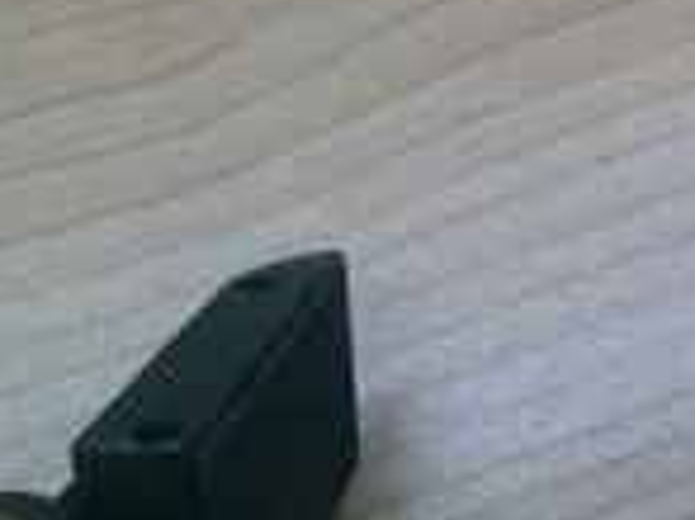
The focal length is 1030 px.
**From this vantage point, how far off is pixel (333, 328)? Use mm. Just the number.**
92

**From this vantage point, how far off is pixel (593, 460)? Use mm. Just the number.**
106

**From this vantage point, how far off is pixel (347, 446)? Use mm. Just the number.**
106

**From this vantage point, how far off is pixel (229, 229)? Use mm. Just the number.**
129

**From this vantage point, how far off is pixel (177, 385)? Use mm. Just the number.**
78

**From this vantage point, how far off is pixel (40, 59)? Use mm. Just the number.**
148

